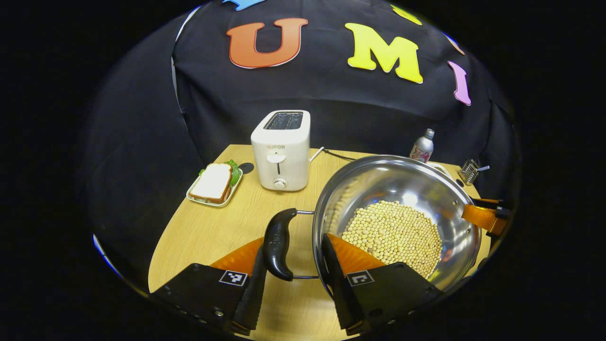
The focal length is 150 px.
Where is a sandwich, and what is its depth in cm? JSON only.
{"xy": [214, 183], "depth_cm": 32.1}
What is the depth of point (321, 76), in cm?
43.4
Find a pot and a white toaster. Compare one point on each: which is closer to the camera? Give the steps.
Pot: at (395, 222), depth ≈ 20.9 cm
White toaster: at (280, 149), depth ≈ 28.0 cm
Comparison: 20.9 < 28.0
Answer: pot
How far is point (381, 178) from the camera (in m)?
0.234
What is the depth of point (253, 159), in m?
0.460
